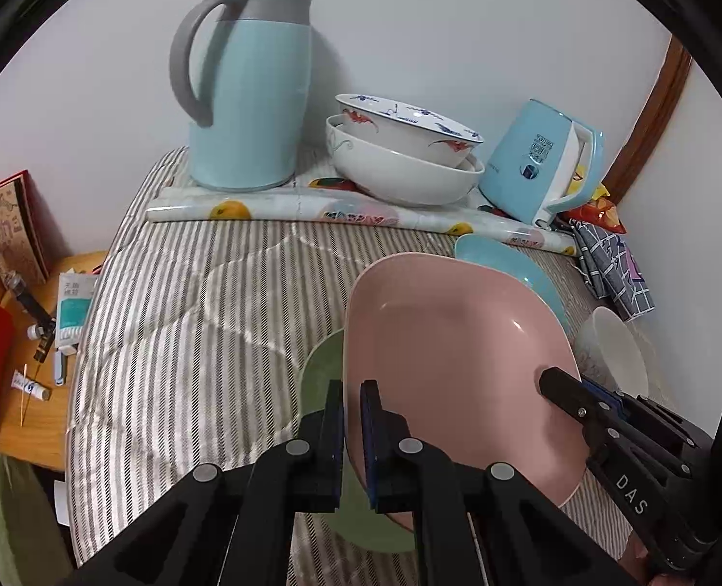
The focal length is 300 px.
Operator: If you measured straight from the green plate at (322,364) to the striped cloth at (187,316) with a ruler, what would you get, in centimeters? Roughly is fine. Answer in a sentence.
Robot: Measured point to point, the green plate at (322,364) and the striped cloth at (187,316) are 11cm apart.
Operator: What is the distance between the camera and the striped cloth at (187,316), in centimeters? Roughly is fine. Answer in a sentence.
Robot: The depth of the striped cloth at (187,316) is 19cm.
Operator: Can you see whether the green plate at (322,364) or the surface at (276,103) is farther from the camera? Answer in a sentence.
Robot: Of the pair the green plate at (322,364) and the surface at (276,103), the one farther out is the surface at (276,103).
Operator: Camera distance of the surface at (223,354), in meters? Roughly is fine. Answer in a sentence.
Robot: The surface at (223,354) is at a depth of 0.18m.
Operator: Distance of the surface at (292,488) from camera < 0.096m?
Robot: yes
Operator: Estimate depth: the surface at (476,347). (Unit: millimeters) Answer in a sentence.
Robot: The surface at (476,347) appears at a camera distance of 173mm.
